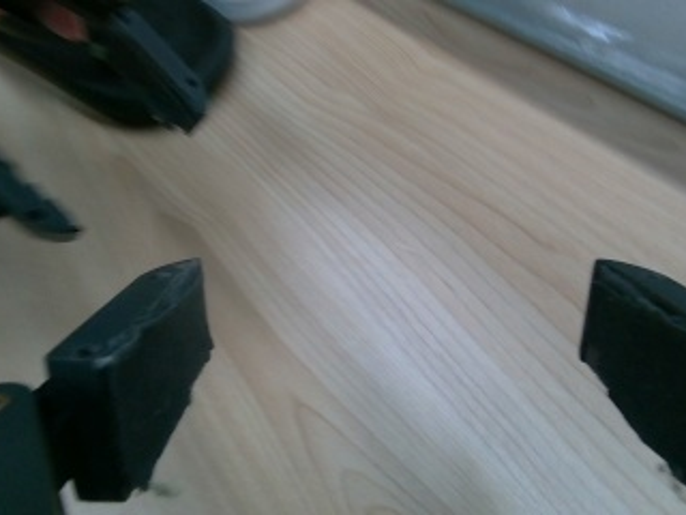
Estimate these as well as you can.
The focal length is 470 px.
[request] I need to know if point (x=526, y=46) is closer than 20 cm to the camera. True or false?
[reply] False.
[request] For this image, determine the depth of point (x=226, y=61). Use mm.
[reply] 292 mm.
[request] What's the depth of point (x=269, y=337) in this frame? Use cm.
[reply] 19.9 cm.
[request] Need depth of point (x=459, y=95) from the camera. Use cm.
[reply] 26.9 cm.
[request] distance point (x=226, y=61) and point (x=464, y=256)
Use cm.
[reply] 19.5 cm.
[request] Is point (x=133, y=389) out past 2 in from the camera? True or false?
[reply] True.
